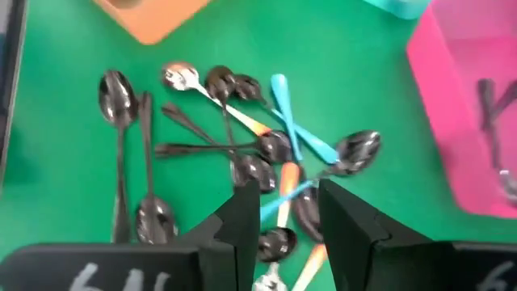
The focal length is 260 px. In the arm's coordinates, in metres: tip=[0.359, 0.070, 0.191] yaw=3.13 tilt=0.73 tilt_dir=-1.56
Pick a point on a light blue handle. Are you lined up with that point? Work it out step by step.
Light blue handle: pixel (268, 209)
Going straight down, the gripper lands at: (273, 225)
Gap right in the image ≈ -0.005 m
Gap up in the image ≈ 0.017 m
Image right, in the arm's axes = (cos(yaw), sin(yaw)) = (cos(3.13), sin(3.13)) = (-1.000, 0.012)
Image up, in the arm's axes = (-sin(yaw), cos(yaw)) = (-0.012, -1.000)
Move = gap right · image right + gap up · image up = -0.005 · (-1.000, 0.012) + 0.017 · (-0.012, -1.000) = (0.005, -0.017) m
Target = tip + move = (0.359, 0.070) + (0.005, -0.017) = (0.364, 0.053) m
Distance to move = √(0.005² + (-0.017)²) = 0.018 m
Lined up (within 0.02 m)? 0.018 < 0.02, so yes
